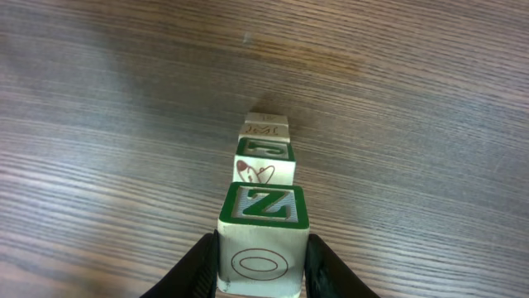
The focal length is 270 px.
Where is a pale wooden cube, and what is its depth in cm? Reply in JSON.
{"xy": [263, 218], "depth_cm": 9.0}
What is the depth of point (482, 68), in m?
0.20
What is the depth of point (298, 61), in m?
0.20
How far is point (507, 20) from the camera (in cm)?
18.4
